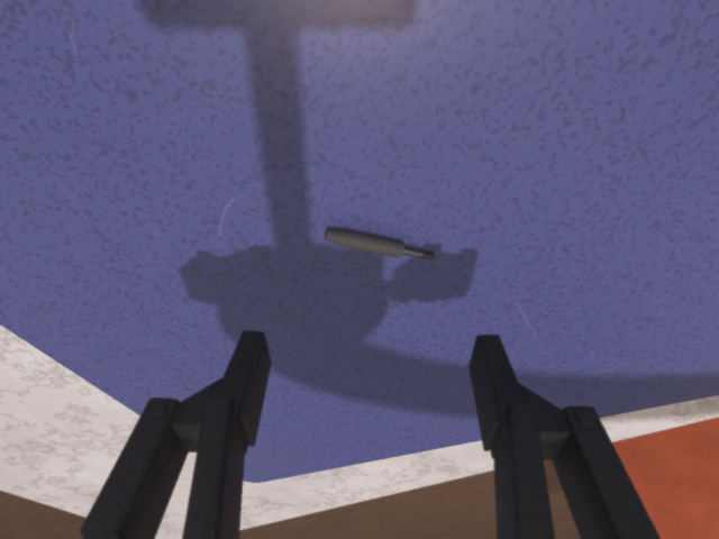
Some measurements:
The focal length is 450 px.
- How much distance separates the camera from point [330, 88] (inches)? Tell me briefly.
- Roughly 5.5 in.
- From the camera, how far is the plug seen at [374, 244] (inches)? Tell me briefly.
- 6.9 in.
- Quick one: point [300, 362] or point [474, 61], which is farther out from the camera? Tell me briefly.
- Point [300, 362] is deeper.
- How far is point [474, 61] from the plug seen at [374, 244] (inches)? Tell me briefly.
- About 2.9 in apart.
